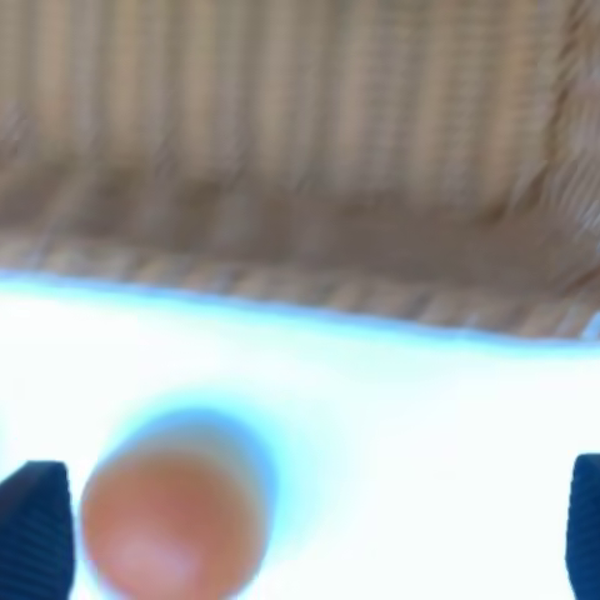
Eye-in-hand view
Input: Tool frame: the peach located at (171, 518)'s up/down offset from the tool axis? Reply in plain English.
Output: You need 88 mm down.
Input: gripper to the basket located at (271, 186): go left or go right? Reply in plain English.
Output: The basket located at (271, 186)? left.
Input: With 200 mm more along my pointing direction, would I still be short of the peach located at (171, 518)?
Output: No.
